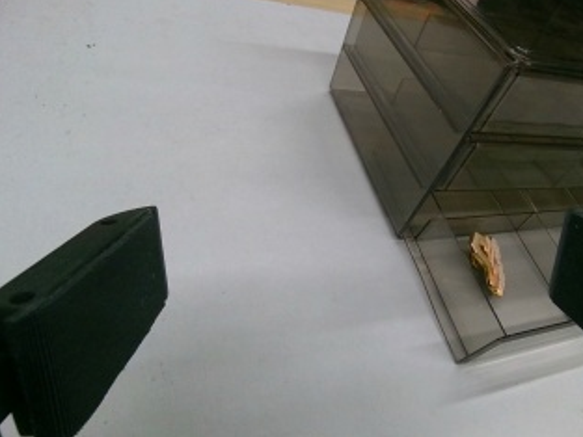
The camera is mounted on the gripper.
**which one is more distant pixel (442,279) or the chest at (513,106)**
Pixel (442,279).

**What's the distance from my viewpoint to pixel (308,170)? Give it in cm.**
~23.2 cm.

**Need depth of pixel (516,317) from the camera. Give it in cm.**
~19.4 cm.

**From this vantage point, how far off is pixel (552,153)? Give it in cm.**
~18.0 cm.

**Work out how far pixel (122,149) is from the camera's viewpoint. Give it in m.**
~0.213 m.

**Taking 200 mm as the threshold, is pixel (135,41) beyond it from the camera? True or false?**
True.

